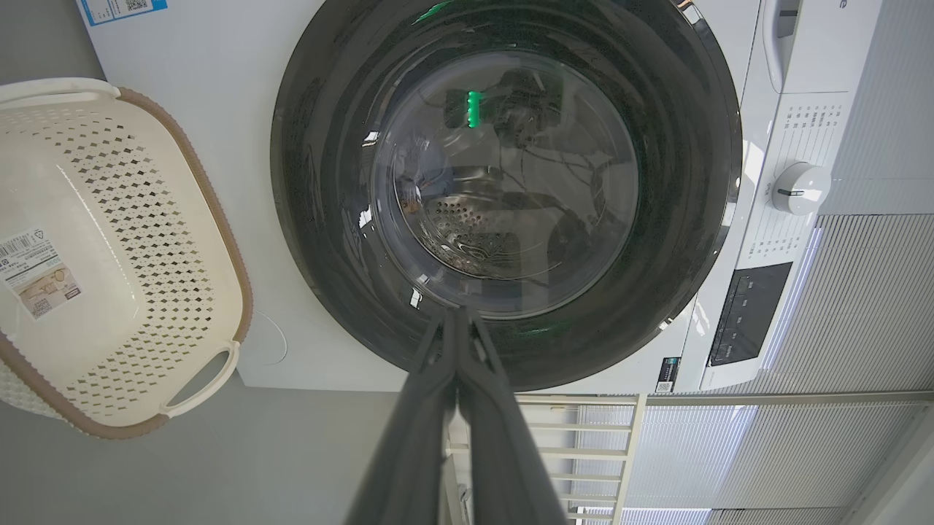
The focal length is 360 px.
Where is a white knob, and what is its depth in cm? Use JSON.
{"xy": [803, 184], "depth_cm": 31.7}
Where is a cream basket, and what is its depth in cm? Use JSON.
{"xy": [125, 285], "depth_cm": 40.6}
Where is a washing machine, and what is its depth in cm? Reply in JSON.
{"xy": [491, 155], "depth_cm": 38.4}
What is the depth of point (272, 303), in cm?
47.7
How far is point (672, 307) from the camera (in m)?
0.359
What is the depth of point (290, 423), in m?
0.679
